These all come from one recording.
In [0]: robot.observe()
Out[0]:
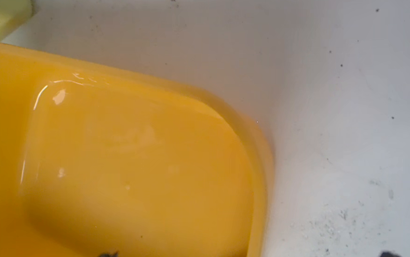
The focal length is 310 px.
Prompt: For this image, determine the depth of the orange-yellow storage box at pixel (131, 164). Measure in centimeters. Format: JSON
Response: {"estimate_cm": 25.2}

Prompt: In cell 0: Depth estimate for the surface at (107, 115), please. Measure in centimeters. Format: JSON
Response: {"estimate_cm": 26.0}

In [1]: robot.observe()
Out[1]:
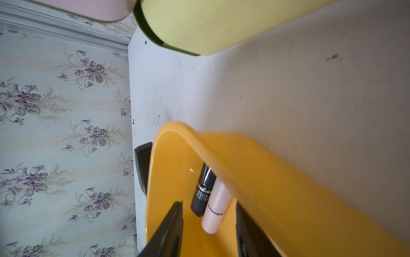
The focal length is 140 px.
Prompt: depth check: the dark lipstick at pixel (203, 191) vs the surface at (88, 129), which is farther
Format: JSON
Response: {"estimate": "surface at (88, 129)"}

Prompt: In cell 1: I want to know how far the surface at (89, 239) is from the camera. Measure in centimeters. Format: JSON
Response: {"estimate_cm": 53.3}

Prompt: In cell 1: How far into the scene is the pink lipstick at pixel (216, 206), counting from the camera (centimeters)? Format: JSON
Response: {"estimate_cm": 13.1}

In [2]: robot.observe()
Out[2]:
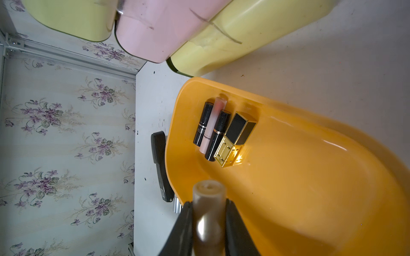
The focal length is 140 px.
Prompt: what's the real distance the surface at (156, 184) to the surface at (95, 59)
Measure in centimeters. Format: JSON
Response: {"estimate_cm": 53.4}

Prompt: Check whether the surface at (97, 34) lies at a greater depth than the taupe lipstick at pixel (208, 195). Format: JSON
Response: {"estimate": true}

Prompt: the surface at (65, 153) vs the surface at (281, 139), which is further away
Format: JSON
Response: {"estimate": "surface at (65, 153)"}

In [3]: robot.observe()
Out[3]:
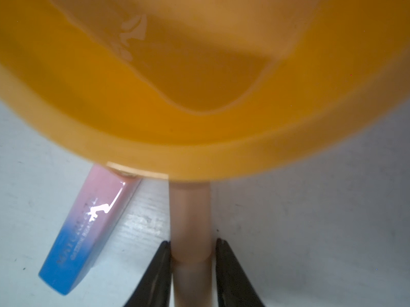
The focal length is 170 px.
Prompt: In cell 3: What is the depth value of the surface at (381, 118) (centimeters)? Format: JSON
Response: {"estimate_cm": 8.4}

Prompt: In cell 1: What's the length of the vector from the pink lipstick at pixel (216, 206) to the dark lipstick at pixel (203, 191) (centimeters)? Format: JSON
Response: {"estimate_cm": 1.9}

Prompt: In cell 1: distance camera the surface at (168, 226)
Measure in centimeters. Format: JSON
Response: {"estimate_cm": 7.2}

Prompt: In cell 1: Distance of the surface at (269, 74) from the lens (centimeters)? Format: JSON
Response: {"estimate_cm": 10.3}

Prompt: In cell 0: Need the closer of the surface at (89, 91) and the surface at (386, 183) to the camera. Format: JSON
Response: {"estimate": "surface at (386, 183)"}

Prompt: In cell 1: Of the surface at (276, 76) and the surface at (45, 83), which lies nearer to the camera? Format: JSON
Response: {"estimate": "surface at (276, 76)"}

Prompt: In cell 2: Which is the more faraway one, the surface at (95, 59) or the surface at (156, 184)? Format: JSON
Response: {"estimate": "surface at (95, 59)"}

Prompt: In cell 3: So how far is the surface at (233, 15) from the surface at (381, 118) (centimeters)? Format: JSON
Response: {"estimate_cm": 8.0}

